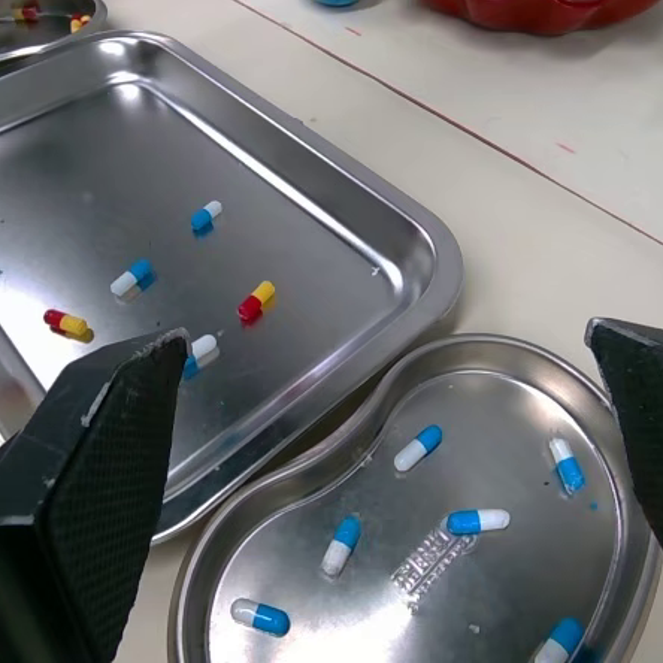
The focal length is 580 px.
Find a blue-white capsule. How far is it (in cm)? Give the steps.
Pixel: (342, 544)
Opposite edges: (326, 574), (356, 519)
Span in pixels = √((356 − 326)² + (574 − 519)²) = 63 px
True span ≈ 2.1 cm
Distance from the camera = focal length × true span / span in pixels = 580 × 2.1 / 63 = 19.3 cm
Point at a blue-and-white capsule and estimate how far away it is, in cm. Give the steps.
Pixel: (269, 618)
Opposite edges: (231, 606), (289, 626)
Span in pixels = √((289 − 231)² + (626 − 606)²) = 61 px
True span ≈ 1.9 cm
Distance from the camera = focal length × true span / span in pixels = 580 × 1.9 / 61 = 18.1 cm
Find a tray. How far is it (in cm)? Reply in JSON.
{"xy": [11, 193], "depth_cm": 32.0}
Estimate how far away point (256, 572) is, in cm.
19.3
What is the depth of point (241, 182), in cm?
32.7
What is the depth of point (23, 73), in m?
0.36
